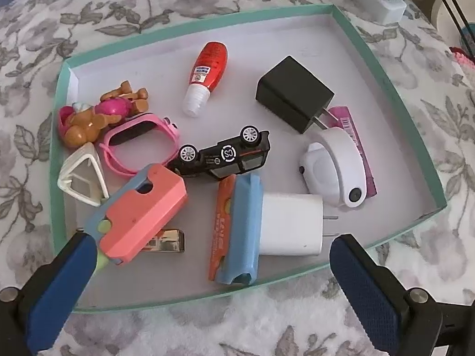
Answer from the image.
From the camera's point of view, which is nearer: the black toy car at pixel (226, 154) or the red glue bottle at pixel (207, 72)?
black toy car
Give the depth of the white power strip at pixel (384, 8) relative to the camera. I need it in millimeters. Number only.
263
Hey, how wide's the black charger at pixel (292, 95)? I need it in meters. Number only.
0.055
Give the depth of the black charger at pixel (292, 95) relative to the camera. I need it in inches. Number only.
8.1
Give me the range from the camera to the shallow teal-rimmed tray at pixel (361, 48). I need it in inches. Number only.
9.1
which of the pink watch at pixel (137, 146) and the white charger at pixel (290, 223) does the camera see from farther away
pink watch
